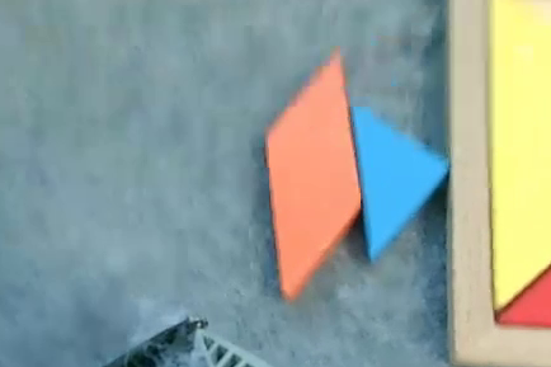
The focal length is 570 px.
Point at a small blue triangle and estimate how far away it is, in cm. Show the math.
Pixel: (401, 173)
Endpoints: (360, 184), (446, 174)
Span in pixels = sqrt((446 - 360)**2 + (184 - 174)**2) = 87 px
Real span ~ 2.4 cm
Depth = focal length * real span / span in pixels = 570 * 2.4 / 87 = 15.7 cm
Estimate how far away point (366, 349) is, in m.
0.163
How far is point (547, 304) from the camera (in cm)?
14.6
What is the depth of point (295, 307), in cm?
17.1
